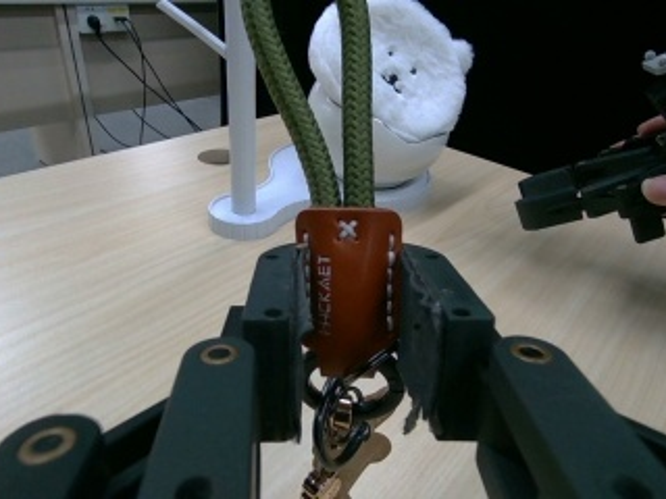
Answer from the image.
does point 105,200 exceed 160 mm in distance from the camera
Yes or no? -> yes
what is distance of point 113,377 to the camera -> 231 mm
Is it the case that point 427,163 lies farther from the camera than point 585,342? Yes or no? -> yes
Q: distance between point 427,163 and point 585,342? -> 194 mm
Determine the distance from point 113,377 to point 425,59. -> 352 mm
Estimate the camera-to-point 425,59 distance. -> 401 mm
